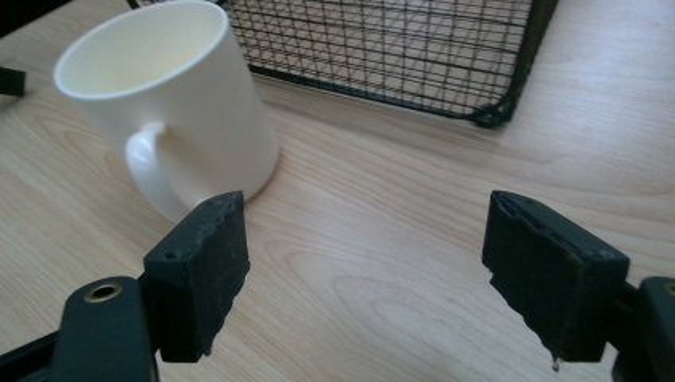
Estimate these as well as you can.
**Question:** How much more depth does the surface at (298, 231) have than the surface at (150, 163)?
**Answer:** roughly 0.060 metres

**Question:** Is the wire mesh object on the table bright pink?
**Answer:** No, the wire mesh object is dark, close to black or dark green.

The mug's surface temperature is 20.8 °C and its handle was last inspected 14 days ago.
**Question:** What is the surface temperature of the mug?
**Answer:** The mug's surface temperature is 20.8 °C.

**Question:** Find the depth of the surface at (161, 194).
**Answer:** roughly 0.138 metres

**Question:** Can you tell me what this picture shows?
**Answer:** Your two dark gripper fingers are over a light wood-grain surface, with a white mug on the left and a dark wire basket at the top.

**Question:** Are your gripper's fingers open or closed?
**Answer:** Open, with nothing between them

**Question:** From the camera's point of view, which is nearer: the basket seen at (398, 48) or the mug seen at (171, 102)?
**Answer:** the mug

